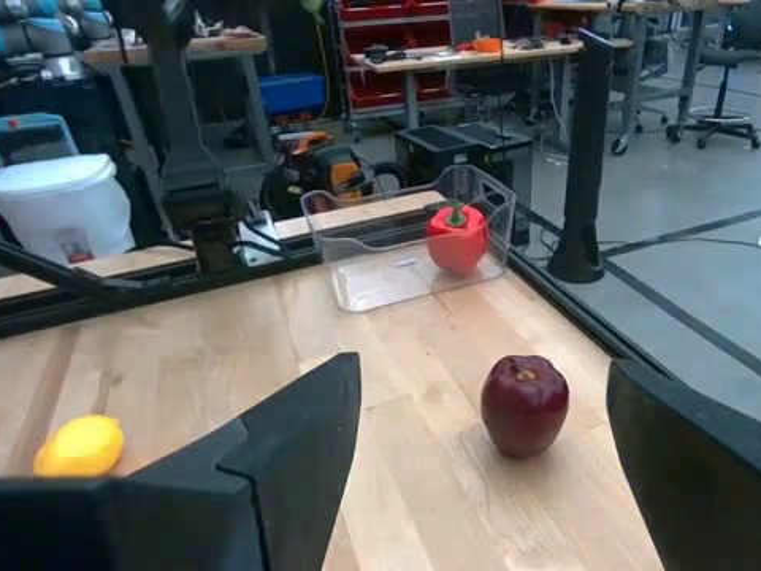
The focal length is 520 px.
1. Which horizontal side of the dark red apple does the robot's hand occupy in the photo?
Left
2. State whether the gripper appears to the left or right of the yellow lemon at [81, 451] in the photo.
Right
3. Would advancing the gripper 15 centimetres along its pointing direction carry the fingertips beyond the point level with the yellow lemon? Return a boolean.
False
